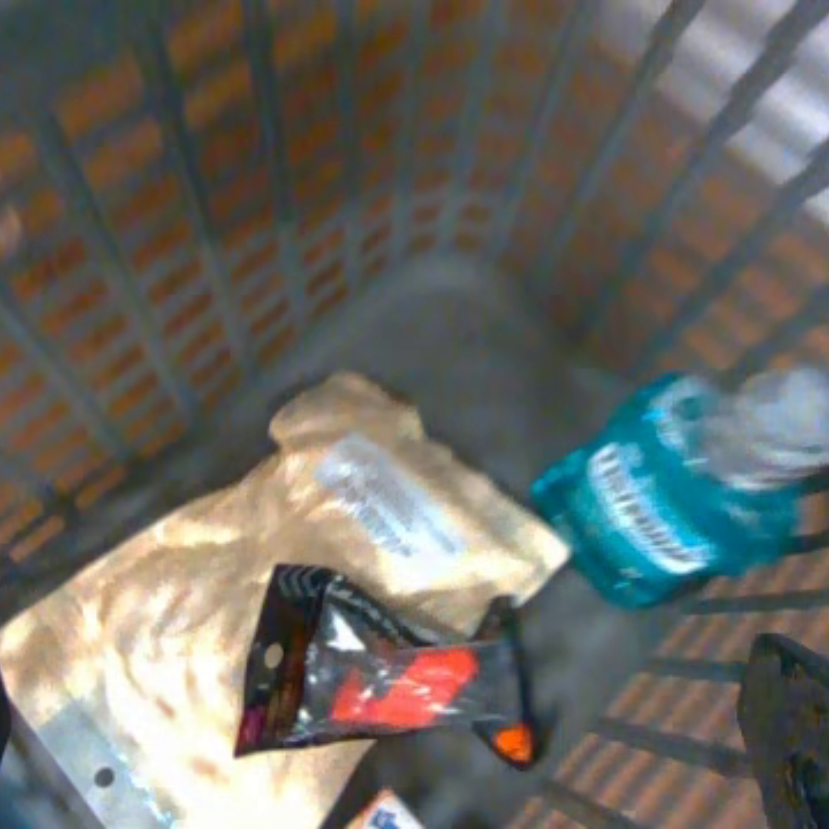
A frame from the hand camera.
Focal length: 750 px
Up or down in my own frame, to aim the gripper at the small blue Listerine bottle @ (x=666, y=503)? Down.
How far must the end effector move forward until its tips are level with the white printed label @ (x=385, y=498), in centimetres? 24.2 centimetres.
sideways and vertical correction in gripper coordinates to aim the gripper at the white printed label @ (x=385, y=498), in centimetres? Right by 0.3 centimetres; down by 12.6 centimetres.
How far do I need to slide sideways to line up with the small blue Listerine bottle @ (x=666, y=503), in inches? Right by 4.3 inches.
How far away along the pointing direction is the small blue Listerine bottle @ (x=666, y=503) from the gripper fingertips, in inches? 6.6 inches.
